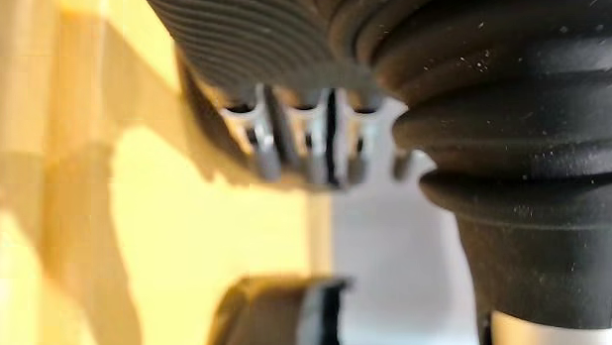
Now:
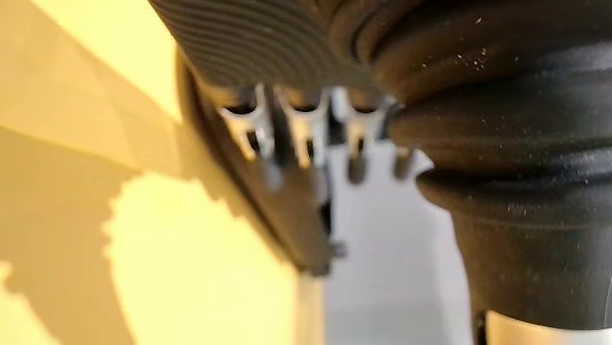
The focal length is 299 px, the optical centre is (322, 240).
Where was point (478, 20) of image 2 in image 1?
on the gripper
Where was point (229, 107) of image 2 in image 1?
on the gripper
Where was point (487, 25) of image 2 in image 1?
on the gripper
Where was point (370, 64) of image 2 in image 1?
on the gripper
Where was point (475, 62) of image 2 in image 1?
on the gripper
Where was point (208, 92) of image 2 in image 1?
on the gripper
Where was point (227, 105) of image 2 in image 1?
on the gripper
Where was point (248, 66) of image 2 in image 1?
on the gripper
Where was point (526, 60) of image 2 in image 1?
on the gripper
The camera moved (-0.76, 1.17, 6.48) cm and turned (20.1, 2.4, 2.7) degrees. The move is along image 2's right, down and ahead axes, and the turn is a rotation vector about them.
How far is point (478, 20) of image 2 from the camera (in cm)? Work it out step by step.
Same point in image 1: it moves with the camera, so can't triangulate
Depth ≈ 4.6 cm
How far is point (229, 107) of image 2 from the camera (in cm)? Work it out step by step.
Same point in image 1: it moves with the camera, so can't triangulate
Depth ≈ 10.8 cm
